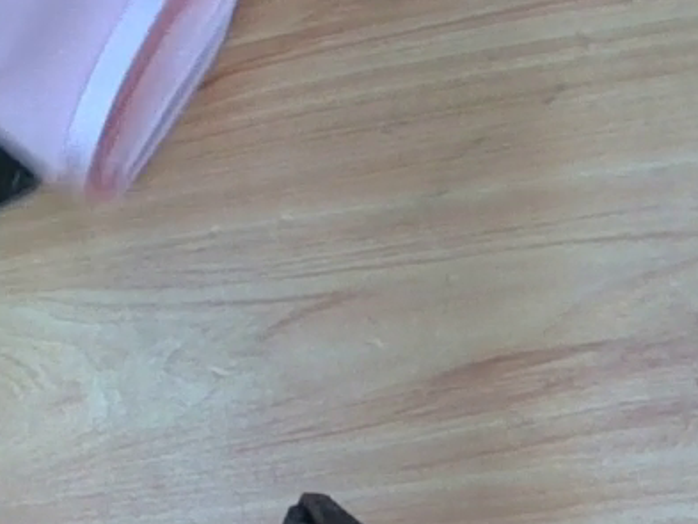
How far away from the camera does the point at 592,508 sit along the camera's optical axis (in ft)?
0.975

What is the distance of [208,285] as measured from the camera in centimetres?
31.0

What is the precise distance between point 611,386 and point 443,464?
4.5 cm

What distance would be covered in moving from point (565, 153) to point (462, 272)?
0.120 ft

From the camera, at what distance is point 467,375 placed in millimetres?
301

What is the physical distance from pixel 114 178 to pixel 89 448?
0.077m

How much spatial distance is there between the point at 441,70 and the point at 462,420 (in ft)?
0.286

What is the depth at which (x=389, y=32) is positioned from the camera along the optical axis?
30.0 centimetres

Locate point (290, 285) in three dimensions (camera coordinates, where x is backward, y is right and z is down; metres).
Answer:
(-0.307, -0.016, 0.006)

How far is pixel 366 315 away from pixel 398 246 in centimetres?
1.9

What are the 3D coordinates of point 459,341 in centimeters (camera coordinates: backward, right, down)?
(-30.0, 2.6, 2.1)

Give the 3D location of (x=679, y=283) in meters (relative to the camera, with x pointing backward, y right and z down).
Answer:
(-0.292, 0.075, 0.006)

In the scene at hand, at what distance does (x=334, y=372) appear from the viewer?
0.306 m

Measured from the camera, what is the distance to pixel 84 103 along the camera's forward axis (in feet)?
0.959

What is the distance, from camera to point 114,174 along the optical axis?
305mm

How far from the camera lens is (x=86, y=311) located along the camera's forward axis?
31.6 centimetres

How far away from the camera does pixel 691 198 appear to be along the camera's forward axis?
0.290 metres
